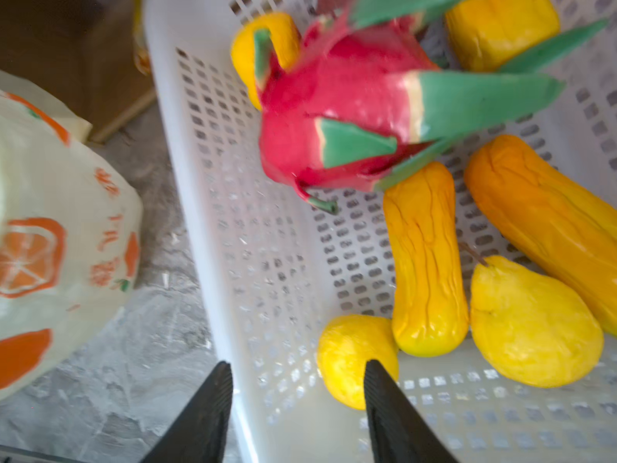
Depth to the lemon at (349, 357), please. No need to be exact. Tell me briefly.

Around 17 centimeters.

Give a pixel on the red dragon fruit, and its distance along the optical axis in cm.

(345, 112), 13 centimeters

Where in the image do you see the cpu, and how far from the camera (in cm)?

I don't see any cpu in this image.

